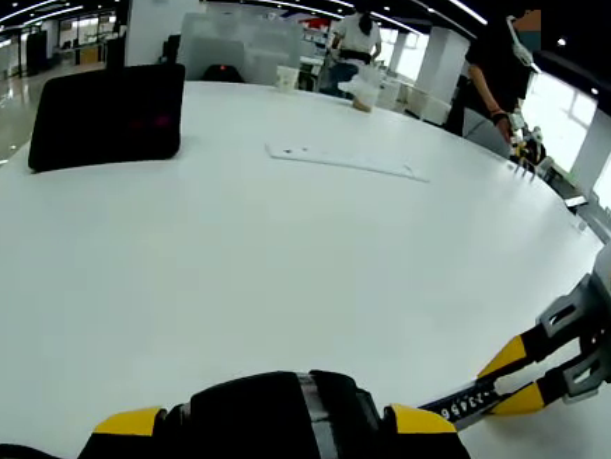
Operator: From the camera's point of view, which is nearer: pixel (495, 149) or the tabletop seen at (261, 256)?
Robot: The tabletop seen at (261, 256)
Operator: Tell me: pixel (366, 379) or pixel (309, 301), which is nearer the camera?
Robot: Pixel (366, 379)
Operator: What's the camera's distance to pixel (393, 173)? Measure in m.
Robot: 0.498 m
